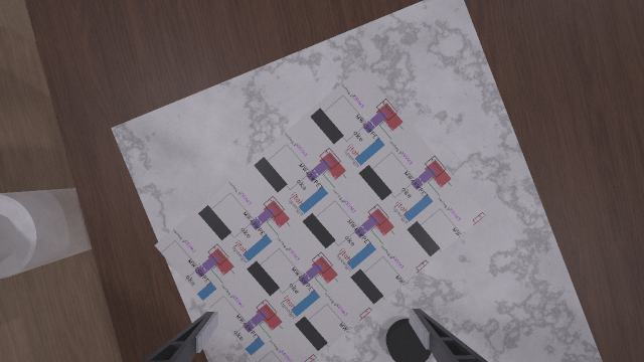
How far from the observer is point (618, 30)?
1.148ft

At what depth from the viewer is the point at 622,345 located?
36.0cm

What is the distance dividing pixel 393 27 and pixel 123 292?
0.413 m

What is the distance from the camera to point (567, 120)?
1.159ft

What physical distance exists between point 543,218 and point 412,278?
15.6cm

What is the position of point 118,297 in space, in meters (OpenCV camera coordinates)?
(-0.226, 0.129, 0.363)

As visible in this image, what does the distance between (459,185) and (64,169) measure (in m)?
0.769

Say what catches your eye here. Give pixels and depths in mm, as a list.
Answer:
- cap [406,343]: 348 mm

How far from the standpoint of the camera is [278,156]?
356 mm

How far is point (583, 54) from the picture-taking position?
0.351 meters

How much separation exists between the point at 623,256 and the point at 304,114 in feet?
1.247

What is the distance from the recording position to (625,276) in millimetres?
358

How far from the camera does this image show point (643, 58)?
0.351m

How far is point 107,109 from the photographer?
35.7 centimetres

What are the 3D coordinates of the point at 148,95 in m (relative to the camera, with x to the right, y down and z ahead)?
(-0.188, -0.093, 0.356)
